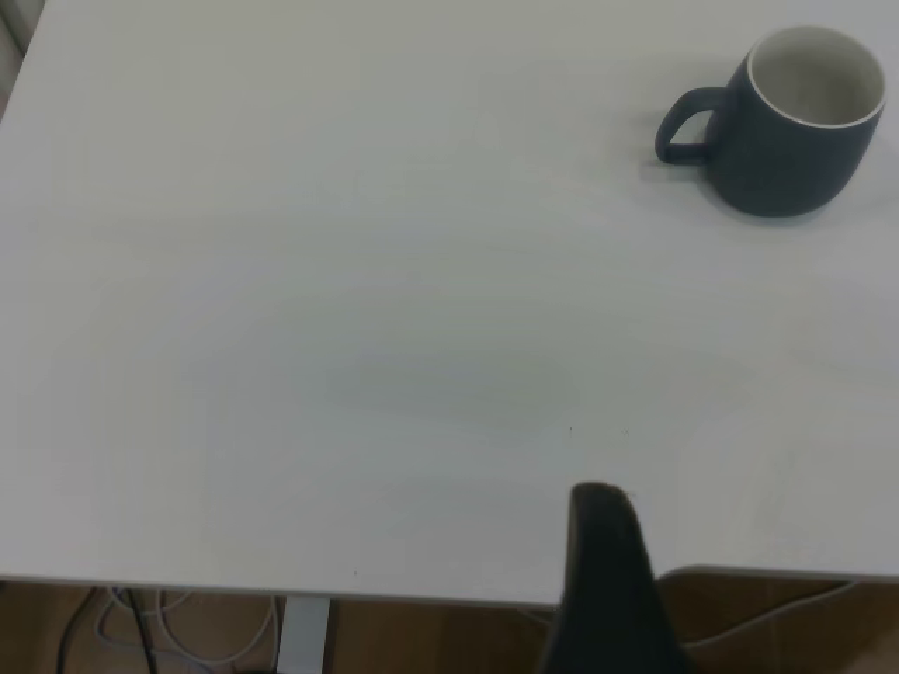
(1) What's the cup's width?
Solution: 0.090 m
(2) From this vantage point, how far off is the cup?
Solution: 0.522 m
